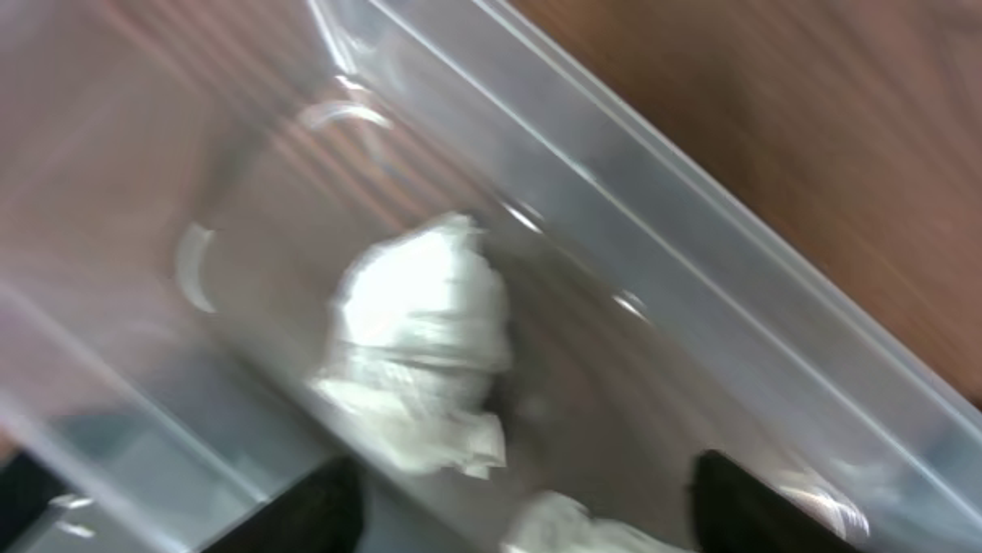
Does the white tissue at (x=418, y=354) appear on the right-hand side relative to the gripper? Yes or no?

no

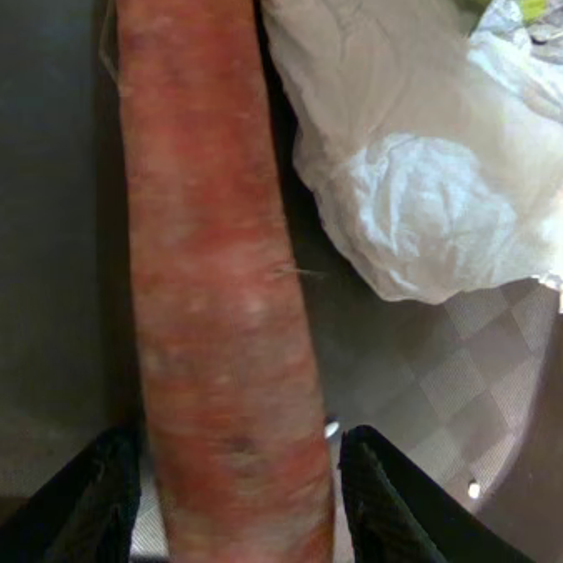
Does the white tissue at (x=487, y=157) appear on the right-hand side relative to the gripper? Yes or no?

yes

